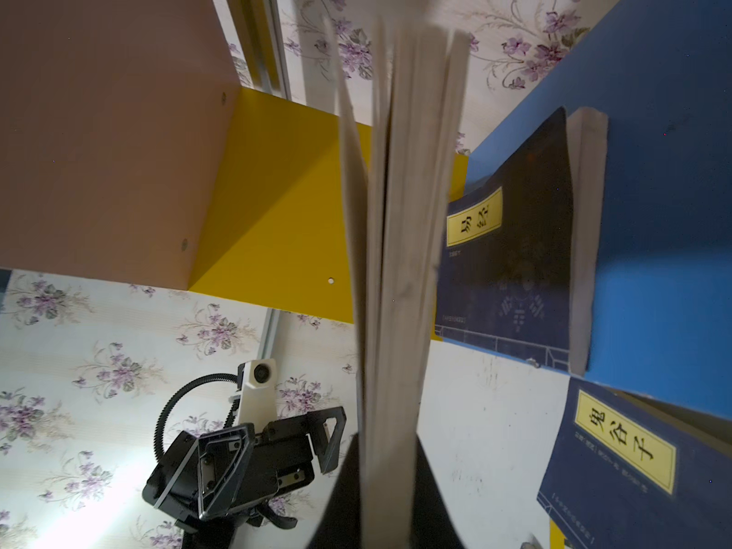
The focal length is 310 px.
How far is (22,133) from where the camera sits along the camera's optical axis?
123 mm

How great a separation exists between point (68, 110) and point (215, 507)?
0.963 ft

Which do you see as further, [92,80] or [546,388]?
[546,388]

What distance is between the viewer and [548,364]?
0.16 m

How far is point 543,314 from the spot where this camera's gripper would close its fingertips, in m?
0.12

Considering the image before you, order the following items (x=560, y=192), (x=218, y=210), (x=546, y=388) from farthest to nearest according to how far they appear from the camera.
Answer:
(x=546, y=388) → (x=218, y=210) → (x=560, y=192)

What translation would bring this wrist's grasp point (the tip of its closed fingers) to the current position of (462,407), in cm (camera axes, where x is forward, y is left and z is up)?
(44.5, -16.8, -17.1)

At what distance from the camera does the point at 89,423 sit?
2.315 feet

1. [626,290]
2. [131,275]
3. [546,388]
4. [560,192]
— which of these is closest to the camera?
[626,290]

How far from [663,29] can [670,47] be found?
1.3cm

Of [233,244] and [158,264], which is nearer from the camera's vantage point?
[158,264]

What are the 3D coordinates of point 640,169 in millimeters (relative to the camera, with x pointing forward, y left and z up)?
(137, -130, 46)

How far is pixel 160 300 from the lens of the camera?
2.443 ft

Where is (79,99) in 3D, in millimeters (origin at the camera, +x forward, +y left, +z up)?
(144, 127, 73)

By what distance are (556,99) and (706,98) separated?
4.05 inches

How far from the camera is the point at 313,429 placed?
0.38 meters

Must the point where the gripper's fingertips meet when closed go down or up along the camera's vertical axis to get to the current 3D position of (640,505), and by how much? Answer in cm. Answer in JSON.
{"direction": "down", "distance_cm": 10.6}

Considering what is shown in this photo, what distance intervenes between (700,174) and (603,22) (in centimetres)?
12.5

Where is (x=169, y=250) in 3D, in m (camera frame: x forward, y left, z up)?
(0.247, 0.152, 0.017)

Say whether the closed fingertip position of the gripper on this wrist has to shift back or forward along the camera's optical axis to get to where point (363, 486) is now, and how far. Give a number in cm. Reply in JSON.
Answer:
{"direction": "back", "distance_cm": 3.0}

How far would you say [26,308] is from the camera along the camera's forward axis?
0.71 meters

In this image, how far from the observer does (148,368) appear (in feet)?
2.40

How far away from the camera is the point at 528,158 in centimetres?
19.0

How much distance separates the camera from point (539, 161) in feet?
0.58

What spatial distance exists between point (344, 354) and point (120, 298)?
1.731 feet

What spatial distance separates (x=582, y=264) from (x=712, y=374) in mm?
62
